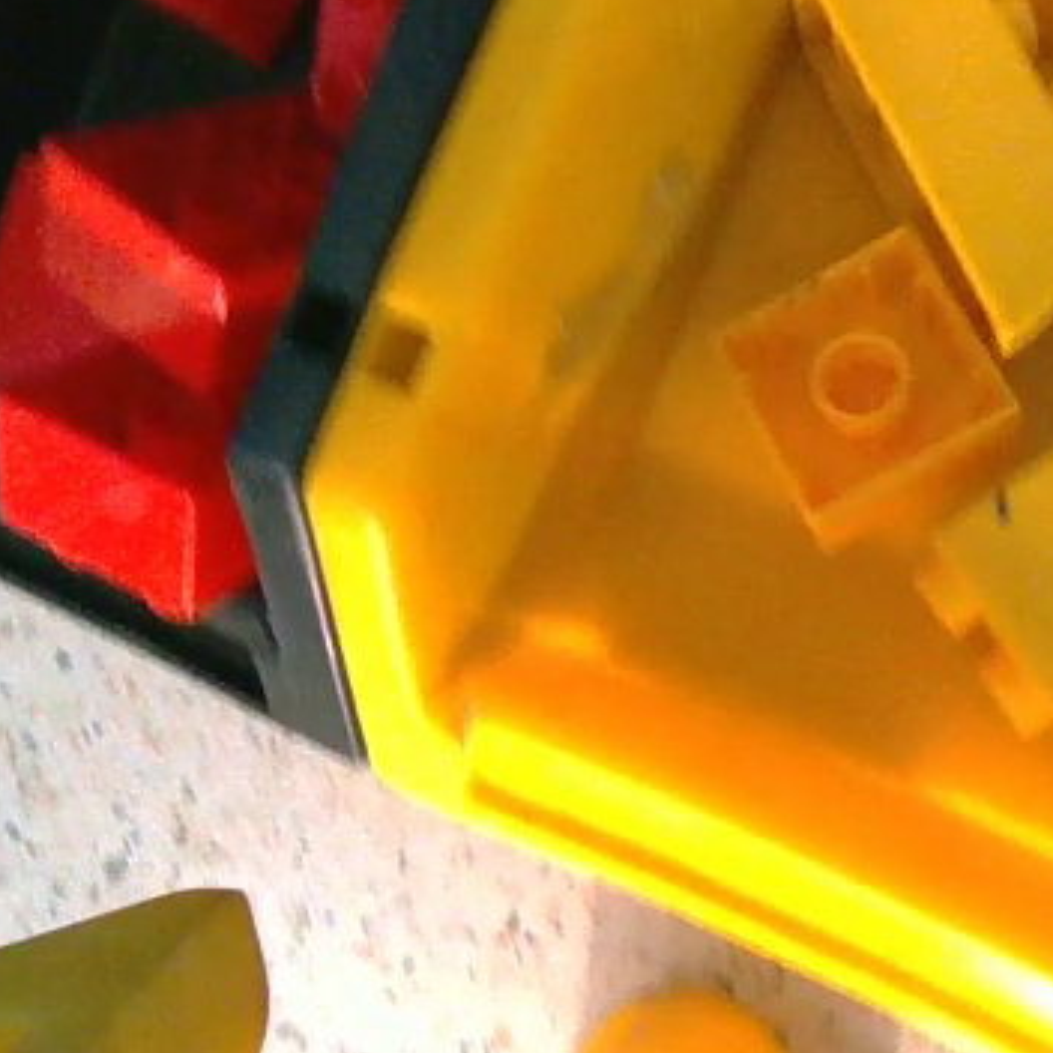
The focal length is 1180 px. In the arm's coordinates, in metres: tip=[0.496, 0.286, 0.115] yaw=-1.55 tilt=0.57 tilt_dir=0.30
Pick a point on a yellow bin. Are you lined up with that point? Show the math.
Yellow bin: at (611, 659)
Spot straight below the gripper: (750, 833)
Offset right in the picture ≈ -0.026 m
Offset up in the picture ≈ 0.020 m
Picture right, in the arm's axes = (cos(yaw), sin(yaw)) = (cos(-1.55), sin(-1.55)) = (0.021, -1.000)
Picture up, in the arm's axes = (-sin(yaw), cos(yaw)) = (1.000, 0.021)
Move = offset right · picture right + offset up · picture up = -0.026 · (0.021, -1.000) + 0.020 · (1.000, 0.021) = (0.019, 0.026) m
New position = tip + move = (0.496, 0.286) + (0.019, 0.026) = (0.515, 0.312) m
Length of the move = √(0.019² + 0.026²) = 0.032 m
Lined up (within 0.02 m)? 0.032 ≥ 0.02, so no
